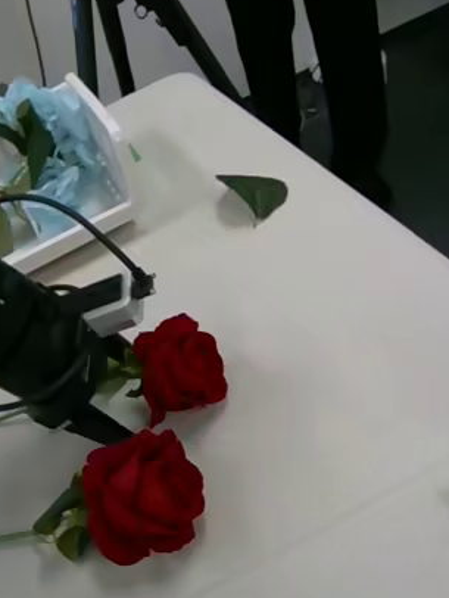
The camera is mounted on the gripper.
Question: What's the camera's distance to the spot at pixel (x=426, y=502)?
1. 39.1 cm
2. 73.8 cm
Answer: 1. 39.1 cm

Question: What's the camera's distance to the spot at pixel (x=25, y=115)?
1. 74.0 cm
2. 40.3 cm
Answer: 1. 74.0 cm

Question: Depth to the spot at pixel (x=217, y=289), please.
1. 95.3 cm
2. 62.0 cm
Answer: 2. 62.0 cm

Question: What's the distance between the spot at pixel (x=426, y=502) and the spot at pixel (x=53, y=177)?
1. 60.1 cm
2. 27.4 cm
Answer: 1. 60.1 cm

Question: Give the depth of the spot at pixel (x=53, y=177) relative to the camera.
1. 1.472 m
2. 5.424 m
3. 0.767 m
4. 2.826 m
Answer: 3. 0.767 m

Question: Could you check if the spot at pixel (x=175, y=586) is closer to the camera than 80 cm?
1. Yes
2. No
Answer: 1. Yes

